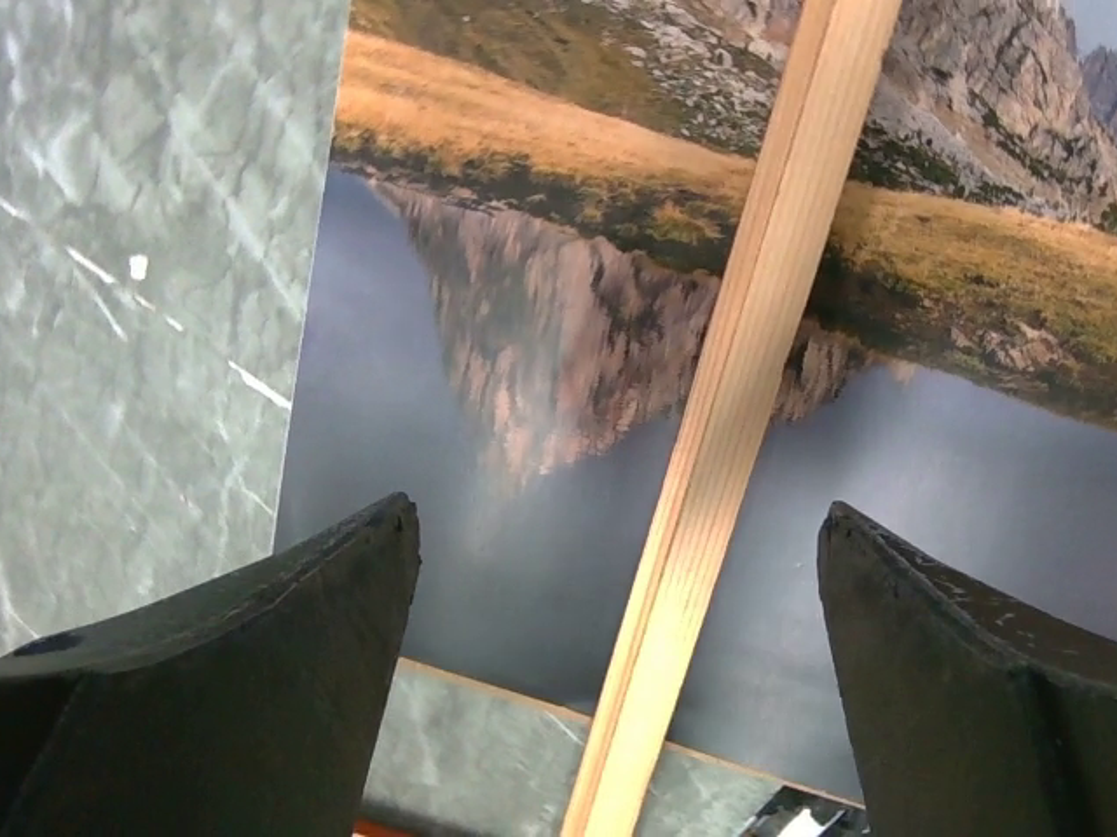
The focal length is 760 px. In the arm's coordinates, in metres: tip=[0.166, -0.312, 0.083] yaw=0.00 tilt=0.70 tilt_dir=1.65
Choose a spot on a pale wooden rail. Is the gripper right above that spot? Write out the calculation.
Pale wooden rail: at (843, 34)
Spot straight below the gripper: (644, 443)
Offset right in the picture ≈ 0.046 m
Offset up in the picture ≈ 0.100 m
Picture right, in the arm's axes = (cos(yaw), sin(yaw)) = (cos(0.00), sin(0.00)) = (1.000, 0.000)
Picture up, in the arm's axes = (-sin(yaw), cos(yaw)) = (0.000, 1.000)
Move = offset right × picture right + offset up × picture up = 0.046 × (1.000, 0.000) + 0.100 × (0.000, 1.000) = (0.046, 0.100) m
New position = tip + move = (0.166, -0.312) + (0.046, 0.100) = (0.212, -0.212) m
Distance to move = √(0.046² + 0.100²) = 0.110 m
Lined up (within 0.02 m)? 0.110 ≥ 0.02, so no
